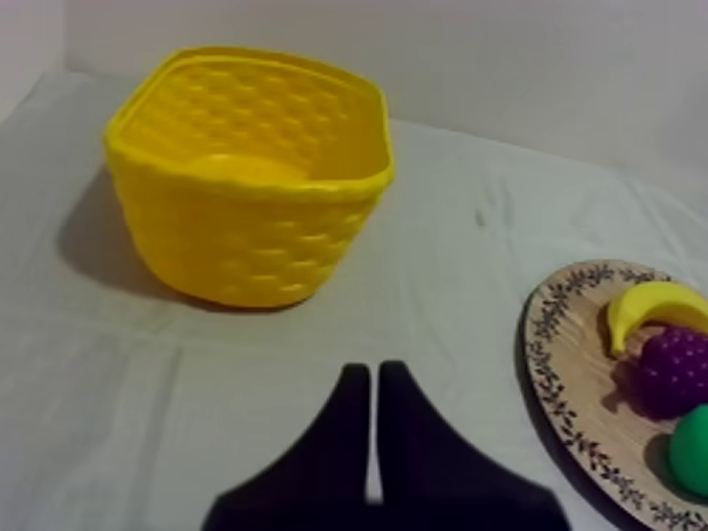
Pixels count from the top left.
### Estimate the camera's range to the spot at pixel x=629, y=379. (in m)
0.40

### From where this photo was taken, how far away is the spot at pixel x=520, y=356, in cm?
40

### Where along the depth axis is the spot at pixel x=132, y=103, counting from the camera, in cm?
36

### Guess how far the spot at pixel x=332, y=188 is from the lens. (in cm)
32

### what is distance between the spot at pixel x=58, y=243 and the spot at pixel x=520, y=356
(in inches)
15

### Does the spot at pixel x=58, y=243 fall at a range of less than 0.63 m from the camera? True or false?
true

